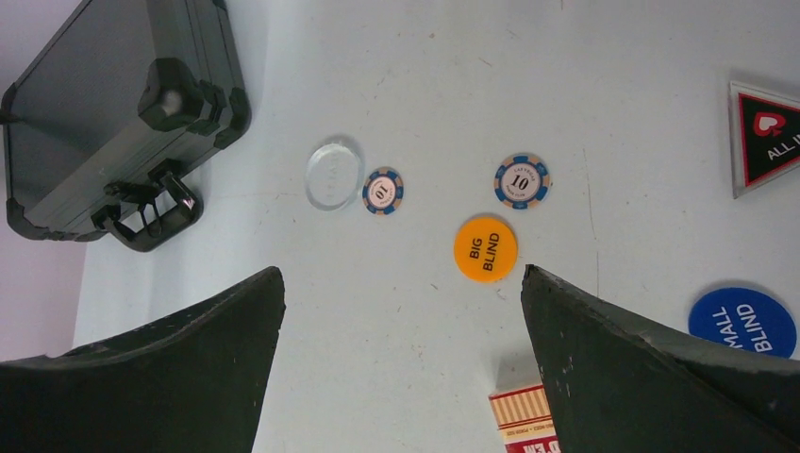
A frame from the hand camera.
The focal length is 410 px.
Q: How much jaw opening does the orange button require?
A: 48 mm
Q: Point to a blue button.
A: 741,320
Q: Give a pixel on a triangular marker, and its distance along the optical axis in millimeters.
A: 767,131, 232 mm
